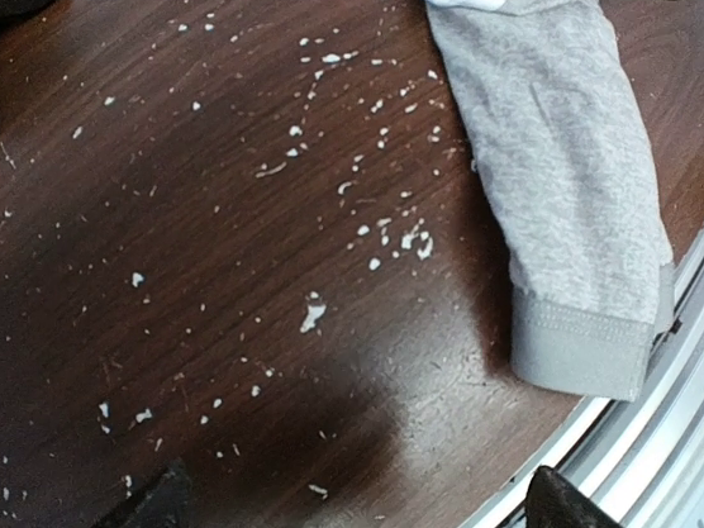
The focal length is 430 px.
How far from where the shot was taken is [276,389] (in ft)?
0.47

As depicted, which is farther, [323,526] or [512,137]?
[512,137]

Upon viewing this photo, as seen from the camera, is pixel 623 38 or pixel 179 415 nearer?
pixel 179 415

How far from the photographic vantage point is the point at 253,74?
6.44 inches

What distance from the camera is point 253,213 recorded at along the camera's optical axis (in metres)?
0.15

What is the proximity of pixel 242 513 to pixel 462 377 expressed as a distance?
0.10m

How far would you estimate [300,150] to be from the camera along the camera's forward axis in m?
0.16

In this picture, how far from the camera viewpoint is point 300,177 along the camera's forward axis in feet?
0.52

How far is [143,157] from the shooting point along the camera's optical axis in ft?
0.49

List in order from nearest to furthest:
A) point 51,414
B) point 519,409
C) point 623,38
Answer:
1. point 51,414
2. point 519,409
3. point 623,38

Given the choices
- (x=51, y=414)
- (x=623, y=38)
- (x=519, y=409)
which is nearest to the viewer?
(x=51, y=414)

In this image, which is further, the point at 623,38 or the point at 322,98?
the point at 623,38

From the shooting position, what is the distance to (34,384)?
12.9 centimetres

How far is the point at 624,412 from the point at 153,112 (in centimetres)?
25.7

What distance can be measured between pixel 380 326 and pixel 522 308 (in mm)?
53

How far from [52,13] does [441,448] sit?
10.72 inches

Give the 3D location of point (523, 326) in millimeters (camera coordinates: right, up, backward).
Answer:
(63, -22, -147)

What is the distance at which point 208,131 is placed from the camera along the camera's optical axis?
0.513 feet

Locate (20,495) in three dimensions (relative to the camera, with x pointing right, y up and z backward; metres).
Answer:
(-0.135, -0.093, -0.118)

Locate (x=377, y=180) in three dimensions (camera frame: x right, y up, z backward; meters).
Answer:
(0.010, 0.033, -0.164)

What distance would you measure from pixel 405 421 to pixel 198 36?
0.18m

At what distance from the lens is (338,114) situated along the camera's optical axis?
0.17m

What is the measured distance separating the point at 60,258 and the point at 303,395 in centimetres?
10.8
